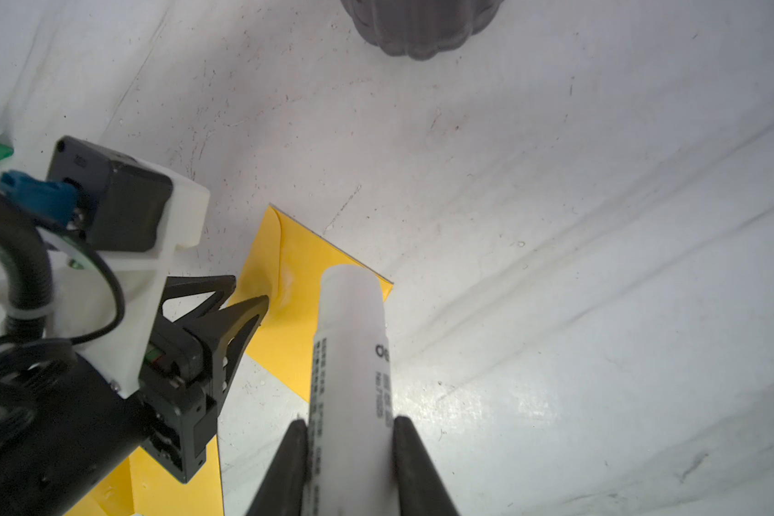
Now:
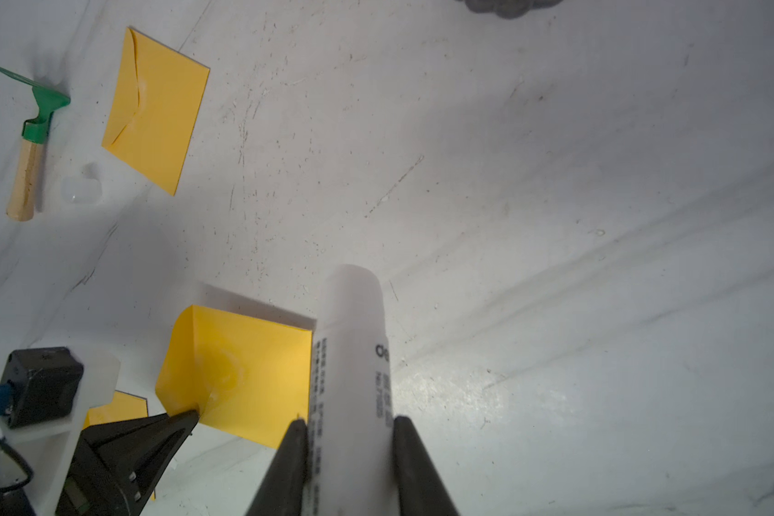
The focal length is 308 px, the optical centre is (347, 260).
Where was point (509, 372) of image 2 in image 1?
[458, 381]
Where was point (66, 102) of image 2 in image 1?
[9, 153]
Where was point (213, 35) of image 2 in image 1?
[155, 83]
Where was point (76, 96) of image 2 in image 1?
[19, 146]
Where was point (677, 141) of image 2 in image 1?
[573, 158]
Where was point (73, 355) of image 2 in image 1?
moved
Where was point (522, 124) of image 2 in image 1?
[443, 151]
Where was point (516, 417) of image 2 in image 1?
[469, 425]
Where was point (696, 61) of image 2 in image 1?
[579, 90]
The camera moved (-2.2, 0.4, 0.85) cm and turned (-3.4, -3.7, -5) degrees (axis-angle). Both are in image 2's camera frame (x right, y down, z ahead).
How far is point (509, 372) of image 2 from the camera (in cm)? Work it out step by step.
In image 1: (458, 381)
Lens distortion: small
Without the rotation = (458, 381) rotated by (3.4, 3.7, 5) degrees = (468, 373)
Disparity in x = 468 - 509 = -41 px
Pixels from centre = 468 - 347 = 121 px
Depth = (focal length * move right - pixels from centre * move ahead) / disparity = (308 * (-2.2) - 121 * 0.85) / (-41) = (-677.6 - 102.85) / (-41) = -780.45 / (-41) = 19.0 cm
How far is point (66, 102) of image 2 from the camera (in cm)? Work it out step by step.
In image 1: (9, 153)
Lens distortion: small, but non-square pixels can throw off triangulation
Depth: about 33.5 cm
